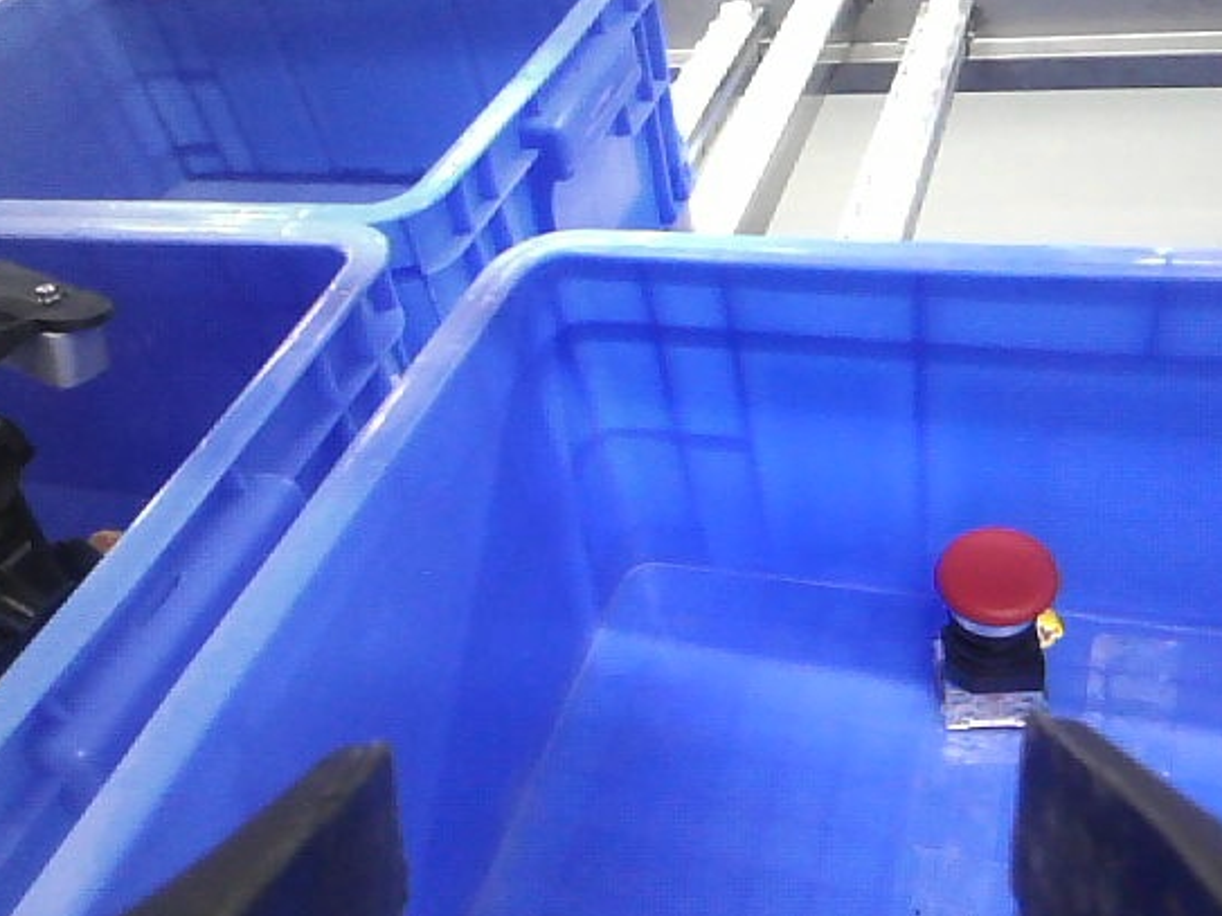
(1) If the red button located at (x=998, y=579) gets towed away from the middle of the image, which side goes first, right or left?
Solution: Right
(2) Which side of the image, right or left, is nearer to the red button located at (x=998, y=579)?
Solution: Right
